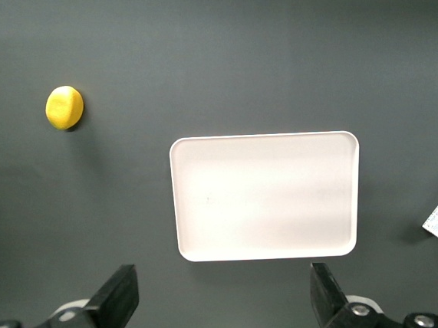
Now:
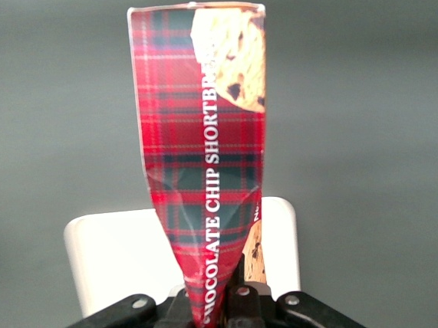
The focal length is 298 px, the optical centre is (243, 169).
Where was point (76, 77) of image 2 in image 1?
[215, 20]
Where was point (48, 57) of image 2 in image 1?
[196, 2]
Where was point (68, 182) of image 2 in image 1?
[195, 107]
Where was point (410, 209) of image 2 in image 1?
out of view
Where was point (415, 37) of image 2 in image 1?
out of view
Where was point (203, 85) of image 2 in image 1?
out of view
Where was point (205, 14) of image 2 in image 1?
out of view
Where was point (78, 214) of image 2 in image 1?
[199, 134]
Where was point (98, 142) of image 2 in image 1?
[224, 75]
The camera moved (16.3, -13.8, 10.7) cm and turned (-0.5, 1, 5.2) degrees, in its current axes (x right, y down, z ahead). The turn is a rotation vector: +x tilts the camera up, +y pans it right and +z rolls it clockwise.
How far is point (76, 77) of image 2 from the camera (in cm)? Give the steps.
Same point in image 1: (215, 20)
Lens distortion: small
With the camera's turn undone = (215, 20) rotated by (0.5, -1, -5.2) degrees = (196, 20)
Parallax in x = 196 - 76 = 120 px
Pixels from centre = 196 - 243 = -47 px
Depth = (focal length * move right - pixels from centre * move ahead) / parallax = (298 * 16.3 - (-47) * 10.7) / 120 = (4857.4 - (-502.9)) / 120 = 5360.3 / 120 = 44.7 cm
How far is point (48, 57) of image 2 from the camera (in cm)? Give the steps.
Same point in image 1: (196, 2)
Lens distortion: small
With the camera's turn undone = (196, 2) rotated by (0.5, -1, -5.2) degrees = (175, 3)
Parallax in x = 175 - 48 = 127 px
Pixels from centre = 175 - 243 = -68 px
Depth = (focal length * move right - pixels from centre * move ahead) / parallax = (298 * 16.3 - (-68) * 10.7) / 127 = (4857.4 - (-727.6)) / 127 = 5585 / 127 = 44.0 cm
